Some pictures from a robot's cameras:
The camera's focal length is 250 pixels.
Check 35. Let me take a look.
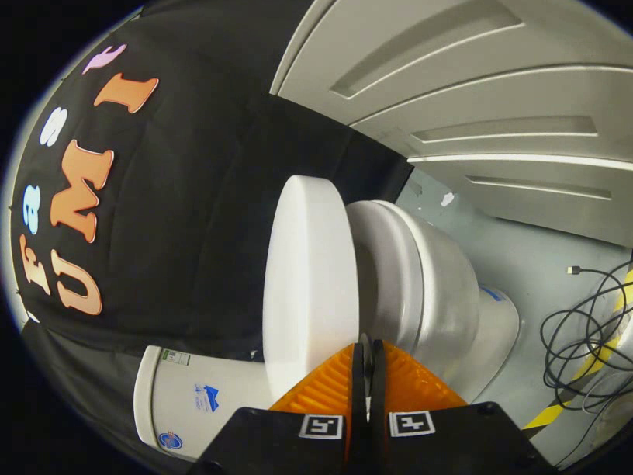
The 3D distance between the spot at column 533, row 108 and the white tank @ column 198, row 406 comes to 25.5 inches.
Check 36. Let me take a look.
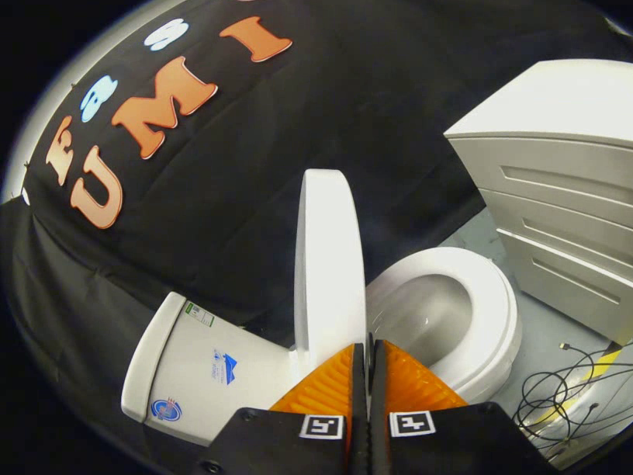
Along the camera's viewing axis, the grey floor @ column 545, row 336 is 14.3 inches out.
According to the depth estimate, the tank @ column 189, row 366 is 13.5 inches from the camera.
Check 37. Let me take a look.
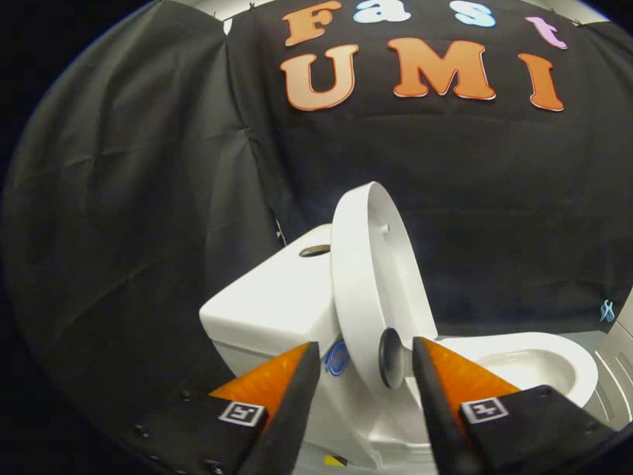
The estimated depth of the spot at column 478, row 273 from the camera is 36.5 inches.
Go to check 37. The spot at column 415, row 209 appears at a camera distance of 37.6 inches.
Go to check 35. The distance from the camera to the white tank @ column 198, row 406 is 13.3 inches.
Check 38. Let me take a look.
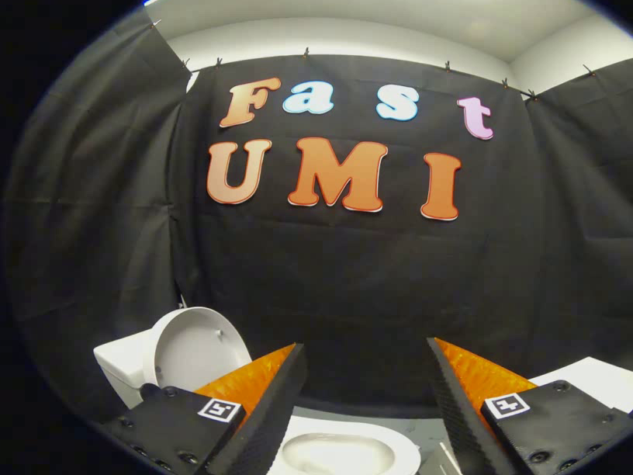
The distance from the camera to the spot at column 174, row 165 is 50.9 inches.
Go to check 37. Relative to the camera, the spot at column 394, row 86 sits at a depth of 32.2 inches.
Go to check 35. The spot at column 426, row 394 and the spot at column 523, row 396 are 16.4 inches apart.
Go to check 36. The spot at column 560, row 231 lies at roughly 9.6 inches from the camera.
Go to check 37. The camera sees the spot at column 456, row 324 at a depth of 41.8 inches.
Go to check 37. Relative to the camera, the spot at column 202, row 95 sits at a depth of 37.9 inches.
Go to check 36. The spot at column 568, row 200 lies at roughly 7.7 inches from the camera.
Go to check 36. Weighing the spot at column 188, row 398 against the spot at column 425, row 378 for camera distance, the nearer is the spot at column 425, row 378.
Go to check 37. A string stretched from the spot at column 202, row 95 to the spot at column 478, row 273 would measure 63.6 inches.
